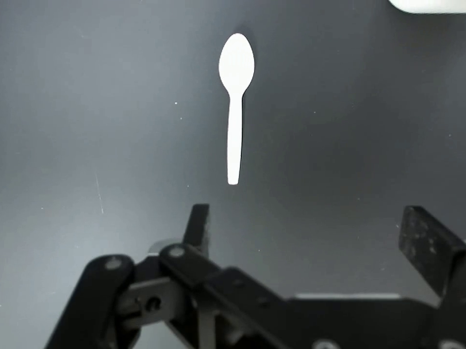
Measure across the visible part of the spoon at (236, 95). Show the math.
Physical size ≈ 14.7 cm
Edges: (236, 33), (236, 184)
Size in the image = 184 - 33 = 151 px
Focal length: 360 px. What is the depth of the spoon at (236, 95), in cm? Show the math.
Depth = focal length * physical size / size in the image = 360 * 14.7 / 151 = 35.0 cm
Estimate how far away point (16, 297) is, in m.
0.406
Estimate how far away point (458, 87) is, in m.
0.356
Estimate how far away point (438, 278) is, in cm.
13.1
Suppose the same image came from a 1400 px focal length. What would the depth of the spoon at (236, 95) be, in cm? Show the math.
Depth = focal length * physical size / size in the image = 1400 * 14.7 / 151 = 136.3 cm
